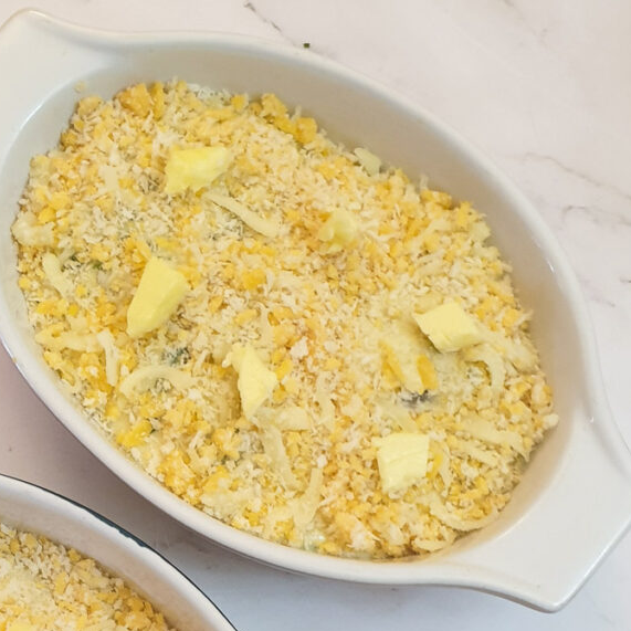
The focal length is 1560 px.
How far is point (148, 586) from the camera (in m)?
0.463
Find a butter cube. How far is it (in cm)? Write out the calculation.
Position in the image: (155, 297)
Opposite edges: (134, 338), (171, 265)
Span in the image = sqrt((171 - 134)^2 + (338 - 265)^2) = 82 px
True span ≈ 2.4 cm
Distance from the camera = focal length * true span / span in the image = 1560 * 2.4 / 82 = 45.7 cm
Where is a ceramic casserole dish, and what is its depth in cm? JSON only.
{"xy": [406, 136], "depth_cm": 48.0}
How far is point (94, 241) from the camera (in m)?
0.478
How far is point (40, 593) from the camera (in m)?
0.468
